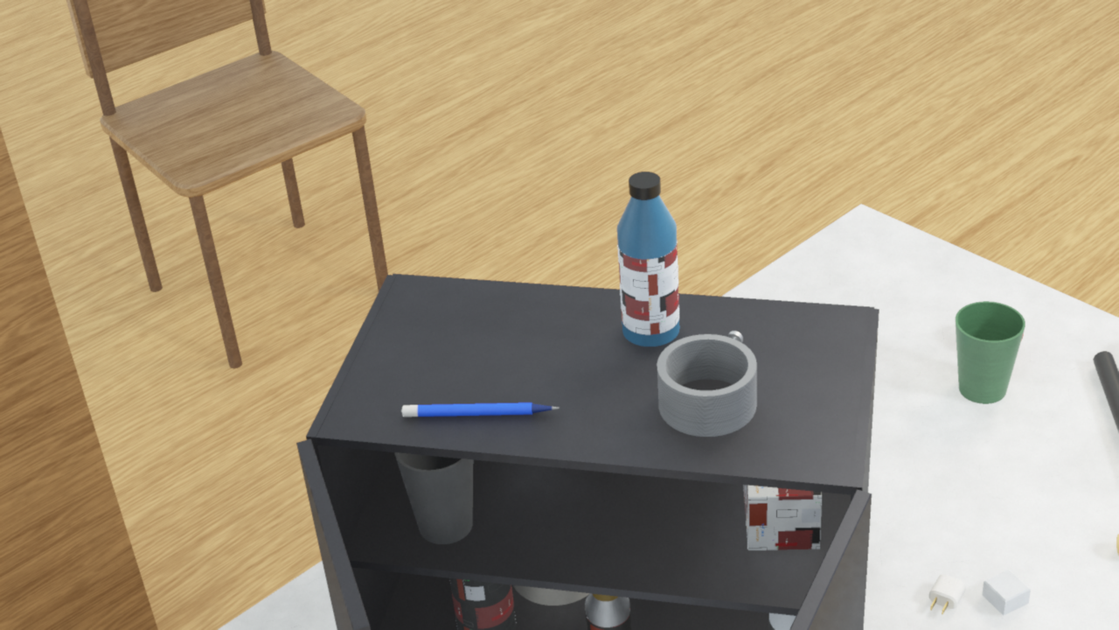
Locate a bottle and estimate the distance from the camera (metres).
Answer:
(648,265), 1.537 metres

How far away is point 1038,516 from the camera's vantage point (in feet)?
6.021

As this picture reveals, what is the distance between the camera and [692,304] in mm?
1647

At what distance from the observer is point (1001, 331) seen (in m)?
1.998

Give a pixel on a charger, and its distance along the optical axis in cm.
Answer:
(947, 592), 172.6 cm

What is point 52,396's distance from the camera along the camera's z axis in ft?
8.088

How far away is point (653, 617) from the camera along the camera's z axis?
1.740m

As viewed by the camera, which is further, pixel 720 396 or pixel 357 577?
pixel 357 577

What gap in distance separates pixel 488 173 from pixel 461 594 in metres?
2.442

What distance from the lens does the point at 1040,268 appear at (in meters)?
3.549

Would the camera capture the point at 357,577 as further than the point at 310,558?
No

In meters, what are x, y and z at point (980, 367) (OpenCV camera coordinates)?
(0.508, 0.064, 1.957)

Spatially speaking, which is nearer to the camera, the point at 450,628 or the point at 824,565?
the point at 824,565

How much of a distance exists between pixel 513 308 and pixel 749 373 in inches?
11.59

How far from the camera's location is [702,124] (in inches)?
163.14

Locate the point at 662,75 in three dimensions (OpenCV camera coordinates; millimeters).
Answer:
(276, -643, 4366)

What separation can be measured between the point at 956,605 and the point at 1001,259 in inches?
78.27

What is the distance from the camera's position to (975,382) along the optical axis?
197.8cm

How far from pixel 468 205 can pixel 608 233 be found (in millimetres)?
368
